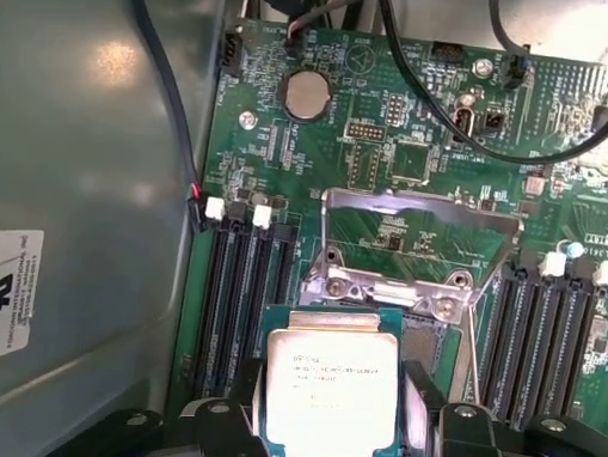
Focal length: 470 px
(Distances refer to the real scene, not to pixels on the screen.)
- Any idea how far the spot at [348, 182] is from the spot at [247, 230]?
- approx. 48 millimetres
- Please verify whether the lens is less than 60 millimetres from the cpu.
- no
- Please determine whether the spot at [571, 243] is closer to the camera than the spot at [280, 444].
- no
